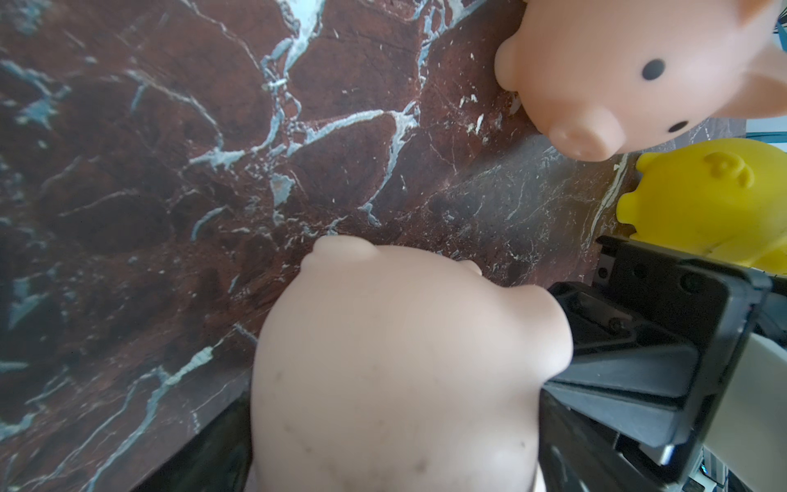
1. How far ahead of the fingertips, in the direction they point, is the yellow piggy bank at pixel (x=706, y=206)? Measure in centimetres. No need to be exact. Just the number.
15
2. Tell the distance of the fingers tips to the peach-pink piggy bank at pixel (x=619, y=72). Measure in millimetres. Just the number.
154
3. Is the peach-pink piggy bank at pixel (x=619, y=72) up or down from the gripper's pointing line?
up
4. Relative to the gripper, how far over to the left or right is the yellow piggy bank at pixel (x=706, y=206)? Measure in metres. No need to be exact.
0.25 to the right
